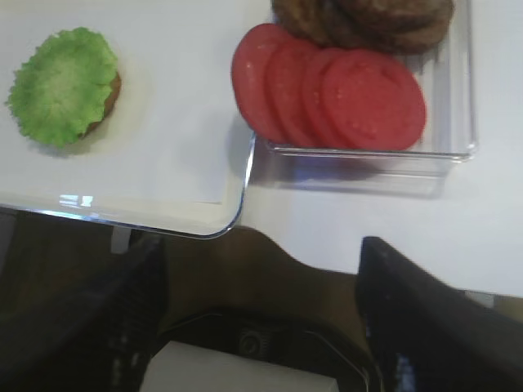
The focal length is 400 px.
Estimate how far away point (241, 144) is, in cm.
33.0
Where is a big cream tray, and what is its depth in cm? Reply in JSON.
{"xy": [233, 209], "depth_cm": 31.5}
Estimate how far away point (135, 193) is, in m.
0.342
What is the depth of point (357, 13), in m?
0.269
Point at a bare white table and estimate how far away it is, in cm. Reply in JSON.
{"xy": [489, 204], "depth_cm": 27.4}
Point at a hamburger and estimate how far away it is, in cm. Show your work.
Location: (66, 86)
Endpoints: (19, 128), (110, 48)
Apparent size = √((110 - 19)² + (128 - 48)²) = 121 px
Physical size ≈ 11.1 cm
Distance from the camera = focal length · physical size / apparent size = 400 · 11.1 / 121 = 36.7 cm
